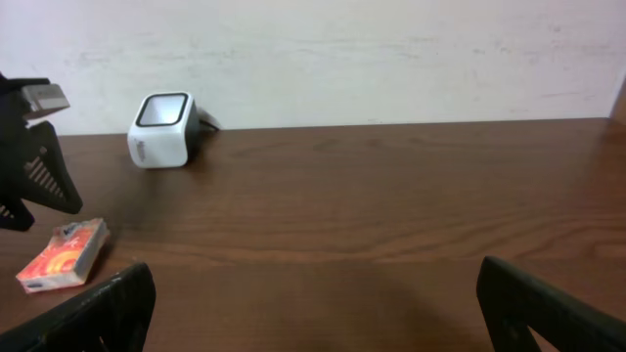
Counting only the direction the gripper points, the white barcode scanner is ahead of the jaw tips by 0.38 meters.
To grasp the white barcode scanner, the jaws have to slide left.
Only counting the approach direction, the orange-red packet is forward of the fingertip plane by 0.15 meters.
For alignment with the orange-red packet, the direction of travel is left.
